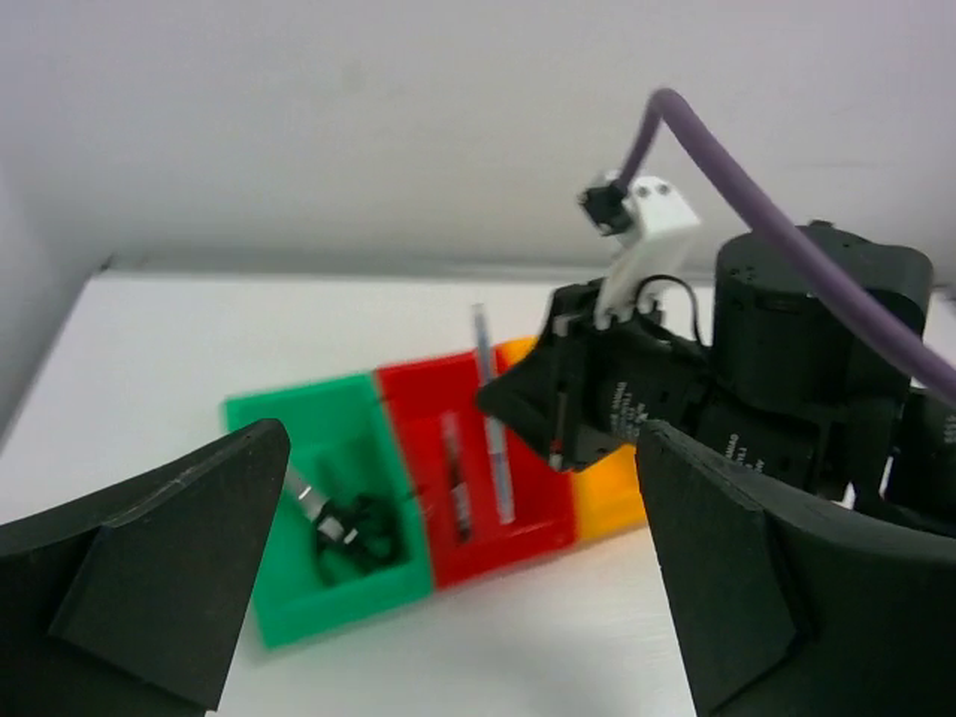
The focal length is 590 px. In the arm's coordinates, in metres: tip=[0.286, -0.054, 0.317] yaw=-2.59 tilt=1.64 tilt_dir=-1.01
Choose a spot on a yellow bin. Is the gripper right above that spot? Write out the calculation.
Yellow bin: at (608, 504)
Where the gripper would land: below the picture
Gap right in the picture ≈ 0.141 m
Gap up in the picture ≈ 0.151 m
Picture right, in the arm's axes = (cos(yaw), sin(yaw)) = (cos(-2.59), sin(-2.59)) = (-0.852, -0.524)
Picture up, in the arm's axes = (-sin(yaw), cos(yaw)) = (0.524, -0.852)
Move = gap right × picture right + gap up × picture up = 0.141 × (-0.852, -0.524) + 0.151 × (0.524, -0.852) = (-0.041, -0.203) m
Goal = tip + move = (0.286, -0.054) + (-0.041, -0.203) = (0.245, -0.257) m
Length of the move = √((-0.041)² + (-0.203)²) = 0.207 m
Lined up (within 0.02 m)? 0.207 ≥ 0.02, so no
